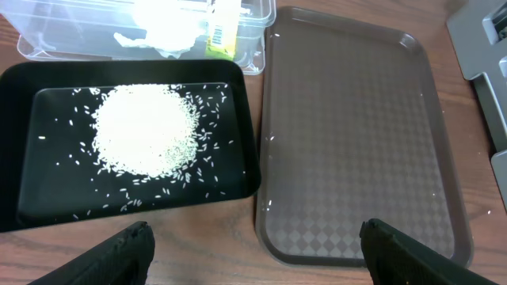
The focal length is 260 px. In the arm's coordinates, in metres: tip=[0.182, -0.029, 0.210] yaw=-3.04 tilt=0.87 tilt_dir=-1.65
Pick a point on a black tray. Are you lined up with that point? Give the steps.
Black tray: pixel (50, 196)
Where the gripper would land, going straight down: (213, 244)
Gap right in the image ≈ -0.180 m
Gap up in the image ≈ 0.046 m
Image right, in the arm's axes = (cos(yaw), sin(yaw)) = (cos(-3.04), sin(-3.04)) = (-0.995, -0.101)
Image up, in the arm's axes = (-sin(yaw), cos(yaw)) = (0.101, -0.995)
Move = gap right × image right + gap up × image up = -0.180 × (-0.995, -0.101) + 0.046 × (0.101, -0.995) = (0.184, -0.028) m
Target = tip + move = (0.182, -0.029) + (0.184, -0.028) = (0.366, -0.057) m
Length of the move = √(0.184² + (-0.028)²) = 0.186 m
Lined up (within 0.02 m)? 0.186 ≥ 0.02, so no
